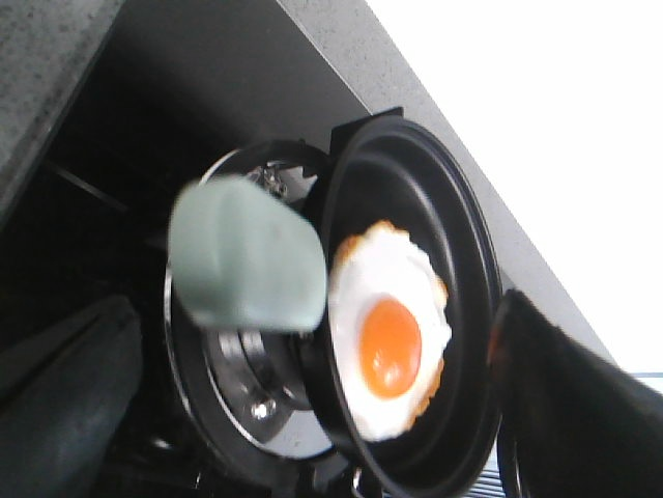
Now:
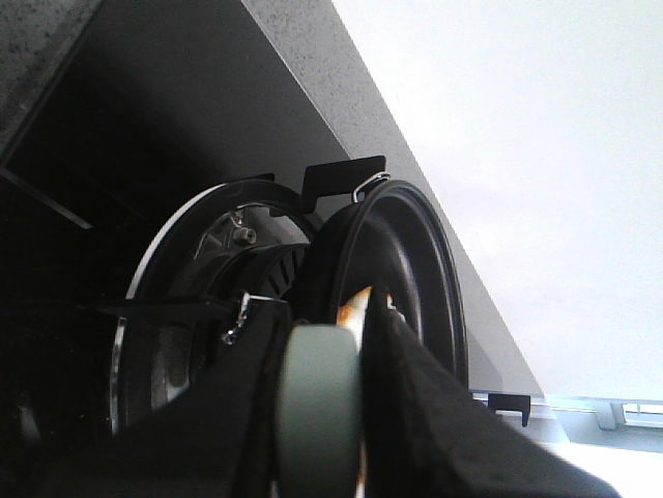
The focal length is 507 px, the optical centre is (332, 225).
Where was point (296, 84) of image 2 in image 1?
[319, 55]
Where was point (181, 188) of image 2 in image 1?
[214, 148]
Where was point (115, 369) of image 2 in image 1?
[164, 298]
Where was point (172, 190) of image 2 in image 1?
[206, 150]
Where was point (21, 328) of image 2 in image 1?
[81, 259]
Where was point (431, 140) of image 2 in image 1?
[465, 106]
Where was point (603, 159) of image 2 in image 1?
[646, 105]
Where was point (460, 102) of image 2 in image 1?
[489, 62]
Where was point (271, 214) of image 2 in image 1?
[304, 173]
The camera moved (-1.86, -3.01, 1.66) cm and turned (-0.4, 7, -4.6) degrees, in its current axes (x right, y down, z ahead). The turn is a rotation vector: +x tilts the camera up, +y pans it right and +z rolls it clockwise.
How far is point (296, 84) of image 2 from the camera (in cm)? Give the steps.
Same point in image 1: (319, 55)
Lens distortion: small
Corrected for the turn = (319, 55) rotated by (0.4, -7, 4.6) degrees = (271, 46)
Parallax in y = 46 − 84 = -38 px
Pixels from centre = 46 − 225 = -179 px
Depth = (focal length × move down − pixels from centre × move ahead) ÷ parallax = (507 × (-3.01) − (-179) × 1.66) ÷ (-38) = (-1526.07 − (-297.14)) ÷ (-38) = -1228.93 ÷ (-38) = 32.3 cm
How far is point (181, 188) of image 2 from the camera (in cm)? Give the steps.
Same point in image 1: (214, 148)
Lens distortion: small
Corrected for the turn = (214, 148) rotated by (0.4, -7, 4.6) degrees = (153, 129)
Parallax in y = 129 − 188 = -59 px
Pixels from centre = 129 − 225 = -96 px
Depth = (focal length × move down − pixels from centre × move ahead) ÷ parallax = (507 × (-3.01) − (-96) × 1.66) ÷ (-59) = (-1526.07 − (-159.36)) ÷ (-59) = -1366.71 ÷ (-59) = 23.2 cm
